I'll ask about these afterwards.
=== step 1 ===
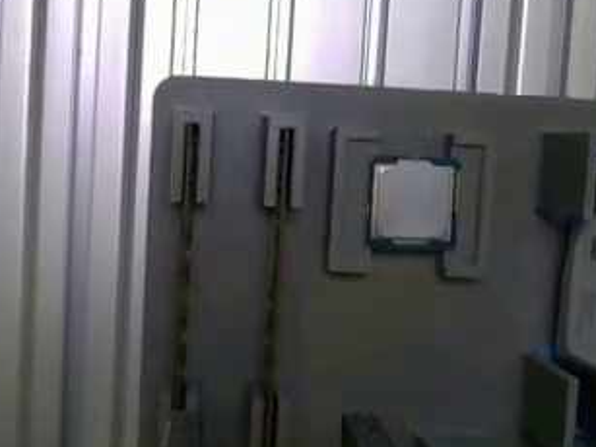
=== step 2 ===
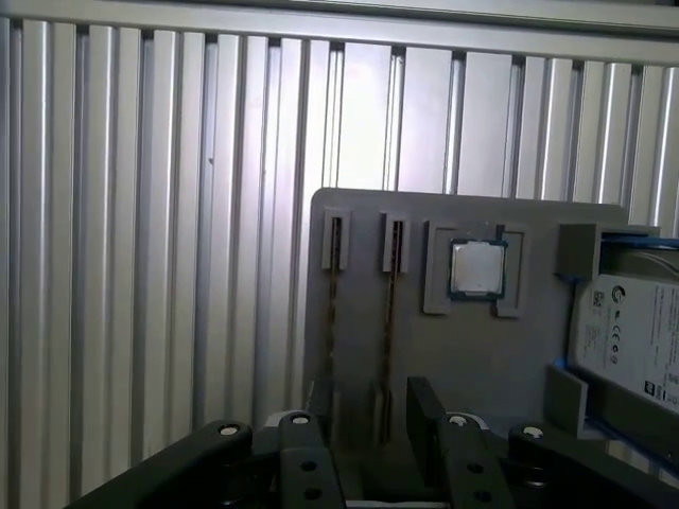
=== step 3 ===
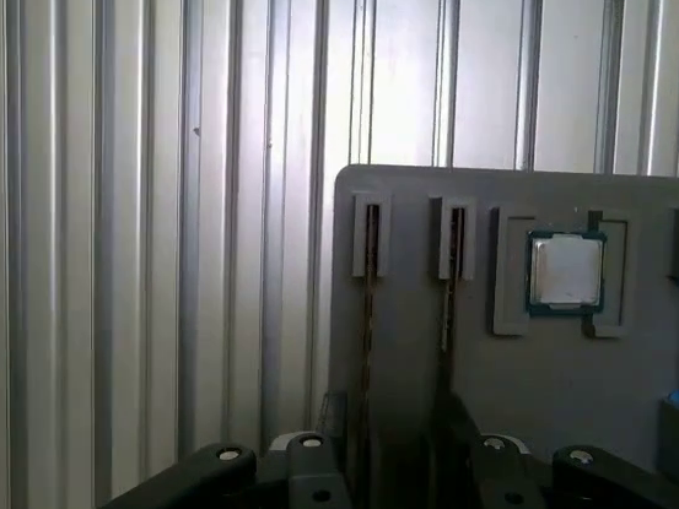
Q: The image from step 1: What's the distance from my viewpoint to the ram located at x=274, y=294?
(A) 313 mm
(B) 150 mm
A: (A)
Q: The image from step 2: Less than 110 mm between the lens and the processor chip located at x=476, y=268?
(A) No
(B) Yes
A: (A)
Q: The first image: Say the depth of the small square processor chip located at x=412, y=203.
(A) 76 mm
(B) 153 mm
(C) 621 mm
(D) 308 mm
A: (D)
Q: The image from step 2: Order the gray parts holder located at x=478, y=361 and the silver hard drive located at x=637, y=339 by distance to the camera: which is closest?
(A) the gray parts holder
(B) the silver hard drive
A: (B)
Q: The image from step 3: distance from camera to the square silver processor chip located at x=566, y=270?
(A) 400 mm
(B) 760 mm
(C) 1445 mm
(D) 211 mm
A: (D)
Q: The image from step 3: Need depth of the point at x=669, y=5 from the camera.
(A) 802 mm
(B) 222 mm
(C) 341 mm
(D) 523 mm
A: (B)
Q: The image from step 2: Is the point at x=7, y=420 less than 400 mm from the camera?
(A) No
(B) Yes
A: (B)
